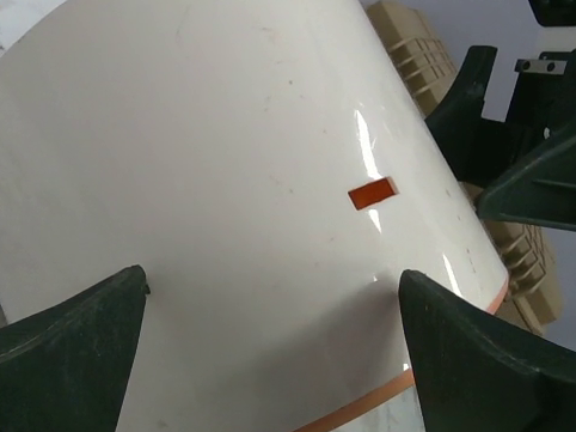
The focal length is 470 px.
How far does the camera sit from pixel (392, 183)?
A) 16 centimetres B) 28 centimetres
A)
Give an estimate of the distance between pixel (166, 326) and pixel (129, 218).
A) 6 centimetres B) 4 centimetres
B)
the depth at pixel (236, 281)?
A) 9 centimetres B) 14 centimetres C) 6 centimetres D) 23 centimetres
B)
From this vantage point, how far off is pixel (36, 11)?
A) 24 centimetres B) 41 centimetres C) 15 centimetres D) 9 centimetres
B)
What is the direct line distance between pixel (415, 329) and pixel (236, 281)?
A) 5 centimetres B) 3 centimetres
A)
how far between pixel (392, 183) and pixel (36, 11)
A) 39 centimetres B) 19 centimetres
A)
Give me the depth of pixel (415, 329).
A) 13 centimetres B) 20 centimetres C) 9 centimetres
A)
